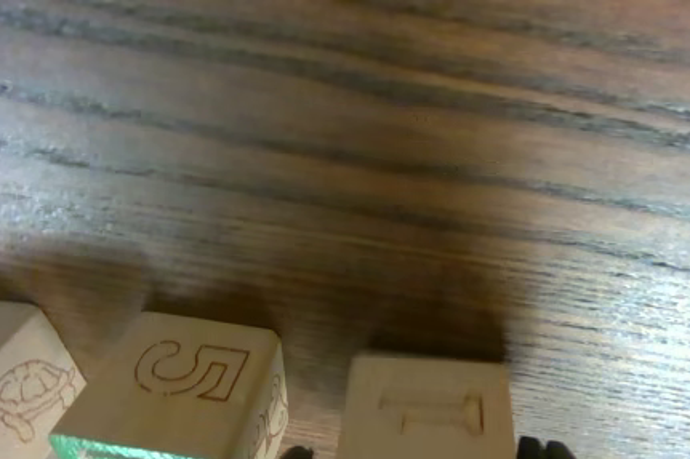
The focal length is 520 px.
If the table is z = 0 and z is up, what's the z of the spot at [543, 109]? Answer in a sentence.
It's 0 millimeters up.
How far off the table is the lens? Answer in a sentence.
It's 73 millimeters up.
